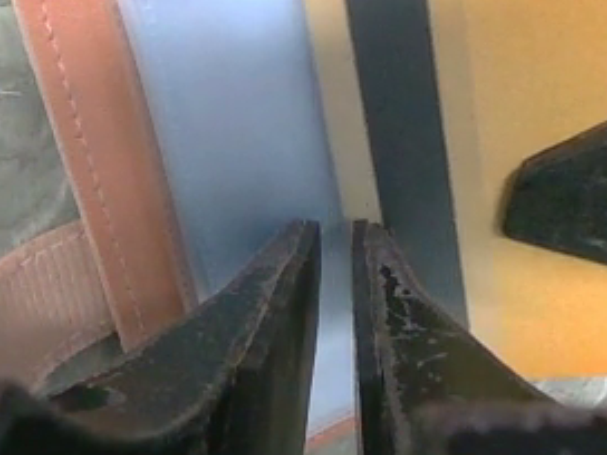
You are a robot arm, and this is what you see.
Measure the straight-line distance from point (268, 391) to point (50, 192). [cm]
7cm
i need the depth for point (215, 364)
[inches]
3in
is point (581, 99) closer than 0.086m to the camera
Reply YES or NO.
NO
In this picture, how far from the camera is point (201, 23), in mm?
128mm
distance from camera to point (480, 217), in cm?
15cm
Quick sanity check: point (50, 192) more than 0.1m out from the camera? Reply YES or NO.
YES
